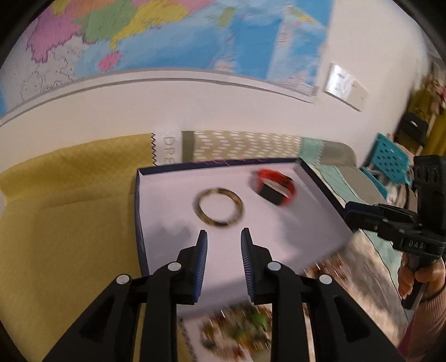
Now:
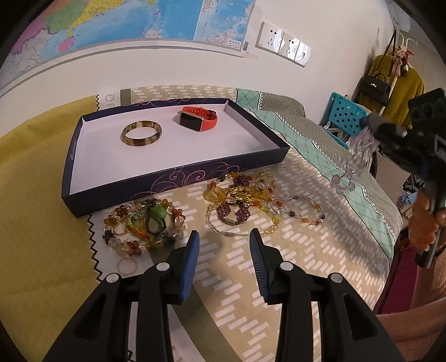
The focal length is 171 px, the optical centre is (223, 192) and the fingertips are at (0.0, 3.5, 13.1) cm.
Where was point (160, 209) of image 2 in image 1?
[260, 317]
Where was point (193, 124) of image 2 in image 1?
[274, 198]
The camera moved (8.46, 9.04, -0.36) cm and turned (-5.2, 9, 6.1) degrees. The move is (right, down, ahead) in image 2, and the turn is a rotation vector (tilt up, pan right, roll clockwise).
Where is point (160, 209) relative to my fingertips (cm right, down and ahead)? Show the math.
Match in image 1: (260, 317)
Lens distortion: too large to triangulate
Depth by eye ≈ 14.6 cm
Right of the camera ≈ -5.7 cm
Down from the camera ≈ 1.5 cm
Offset = (right, down, depth) − fingertips = (-5.7, 1.5, 14.6) − (0.0, 3.5, 13.1) = (-5.7, -2.0, 1.5) cm
Is that point where the fingertips would close? no
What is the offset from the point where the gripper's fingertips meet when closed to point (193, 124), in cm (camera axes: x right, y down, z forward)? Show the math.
Match in image 1: (274, 198)
Lens distortion: too large to triangulate
Depth by eye ≈ 25.7 cm
Right of the camera ≈ -4.8 cm
Down from the camera ≈ -11.0 cm
Offset = (right, down, depth) − fingertips = (-4.8, -11.0, 25.7) − (0.0, 3.5, 13.1) = (-4.8, -14.5, 12.6) cm
Is that point where the fingertips would close? no
